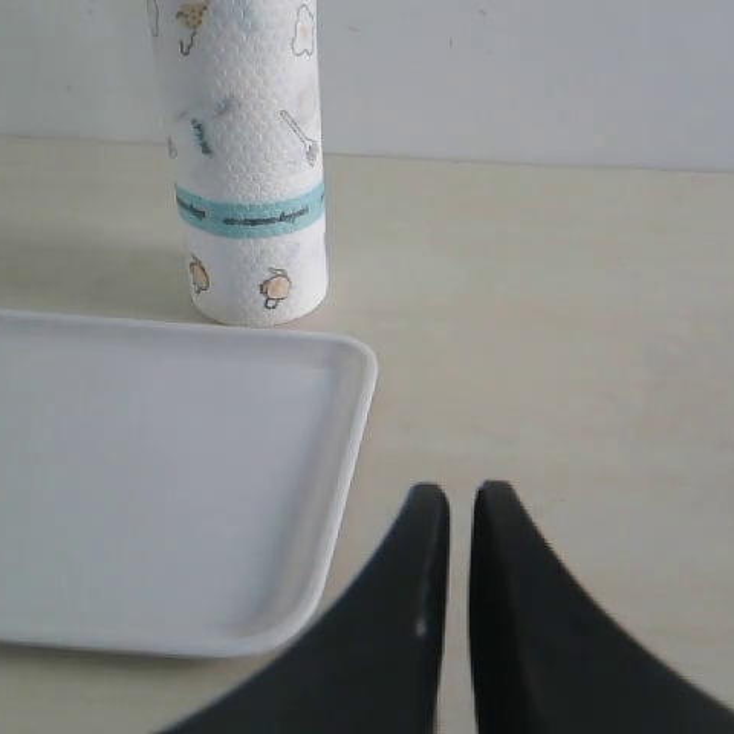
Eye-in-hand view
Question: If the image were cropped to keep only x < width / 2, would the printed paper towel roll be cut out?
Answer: no

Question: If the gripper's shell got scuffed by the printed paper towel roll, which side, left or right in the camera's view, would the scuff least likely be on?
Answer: right

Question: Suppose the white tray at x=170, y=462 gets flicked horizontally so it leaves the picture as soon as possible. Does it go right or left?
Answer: left

